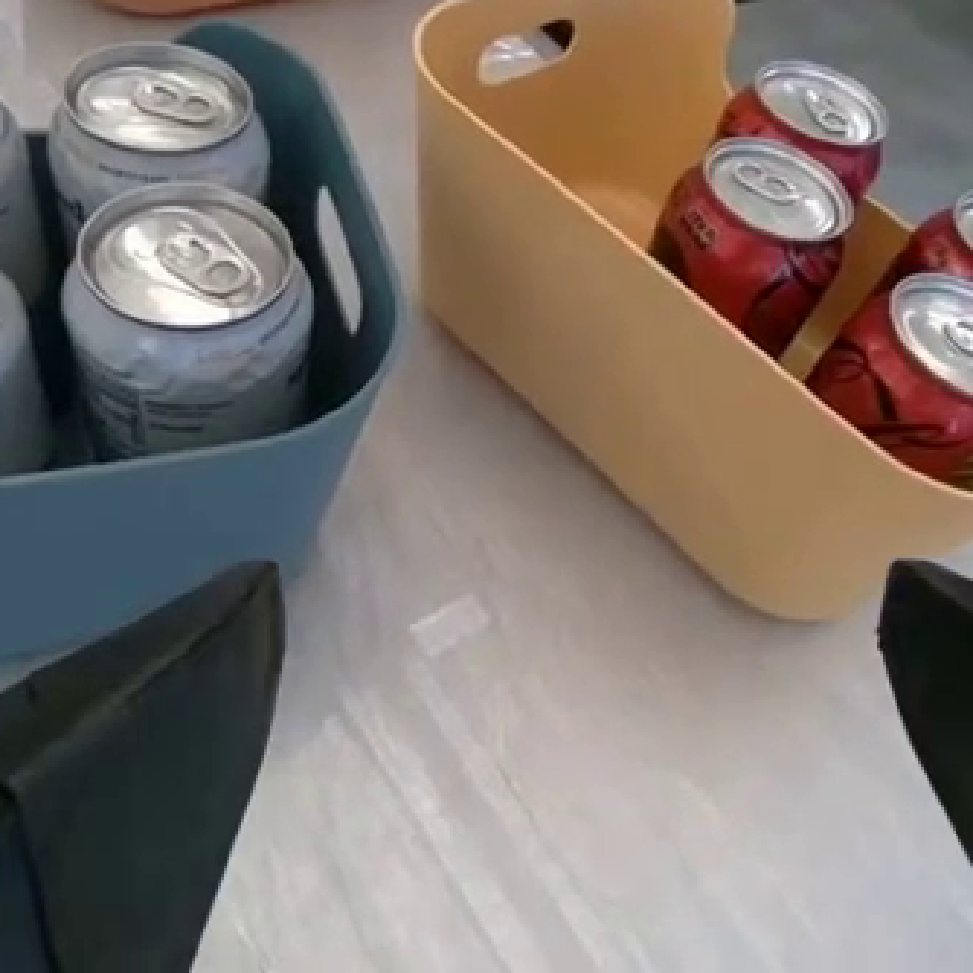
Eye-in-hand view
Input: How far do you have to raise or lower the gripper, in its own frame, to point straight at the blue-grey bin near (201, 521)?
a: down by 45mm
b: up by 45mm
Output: a
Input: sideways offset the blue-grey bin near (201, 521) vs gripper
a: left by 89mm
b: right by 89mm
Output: a
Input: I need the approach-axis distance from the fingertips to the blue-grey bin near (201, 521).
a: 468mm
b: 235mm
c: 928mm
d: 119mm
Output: d
